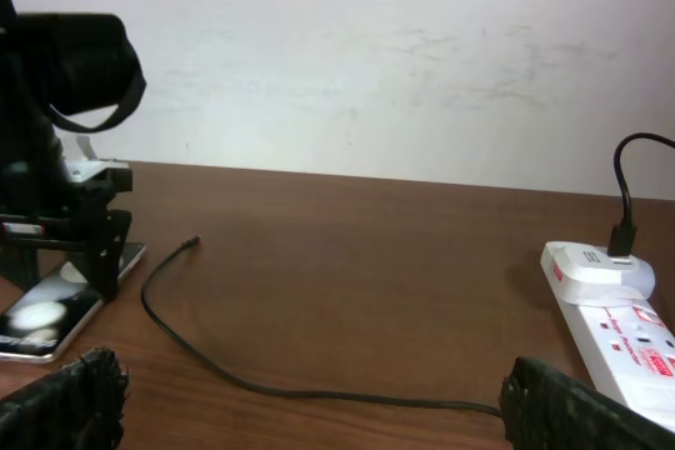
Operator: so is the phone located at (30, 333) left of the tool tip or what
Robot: yes
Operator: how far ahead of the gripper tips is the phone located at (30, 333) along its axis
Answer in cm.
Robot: 18.8
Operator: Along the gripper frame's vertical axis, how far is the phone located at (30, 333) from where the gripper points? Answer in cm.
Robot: down by 14.7
